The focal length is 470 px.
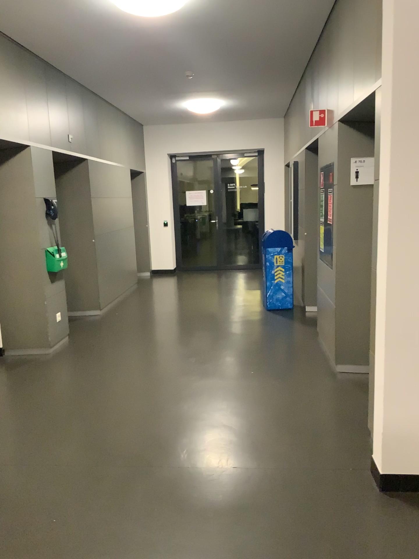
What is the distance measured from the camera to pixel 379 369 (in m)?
2.31

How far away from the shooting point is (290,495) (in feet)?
7.77

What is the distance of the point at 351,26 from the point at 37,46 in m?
2.83

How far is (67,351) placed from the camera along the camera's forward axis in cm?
472

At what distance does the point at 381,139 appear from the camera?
2.14m

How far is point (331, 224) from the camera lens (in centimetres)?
387

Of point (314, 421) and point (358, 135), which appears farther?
point (358, 135)

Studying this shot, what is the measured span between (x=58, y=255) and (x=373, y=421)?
357cm

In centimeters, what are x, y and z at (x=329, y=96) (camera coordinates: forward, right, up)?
(385, 100, 147)

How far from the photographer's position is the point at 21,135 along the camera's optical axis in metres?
4.26

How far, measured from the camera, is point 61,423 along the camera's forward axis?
3.23m

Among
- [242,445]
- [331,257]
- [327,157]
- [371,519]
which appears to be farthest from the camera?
[327,157]

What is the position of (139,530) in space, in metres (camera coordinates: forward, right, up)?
(2.18, -0.32, -1.20)

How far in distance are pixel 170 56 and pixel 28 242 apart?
2.37 m

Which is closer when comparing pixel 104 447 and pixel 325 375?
pixel 104 447

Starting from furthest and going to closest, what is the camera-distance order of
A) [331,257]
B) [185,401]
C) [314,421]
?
[331,257], [185,401], [314,421]

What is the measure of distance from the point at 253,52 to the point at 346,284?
2564mm

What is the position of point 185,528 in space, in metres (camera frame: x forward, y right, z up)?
(2.17, -0.11, -1.19)

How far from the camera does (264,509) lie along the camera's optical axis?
228 centimetres

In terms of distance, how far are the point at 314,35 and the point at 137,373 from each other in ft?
11.3

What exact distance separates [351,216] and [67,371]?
282 cm

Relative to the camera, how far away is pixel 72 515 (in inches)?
90.2
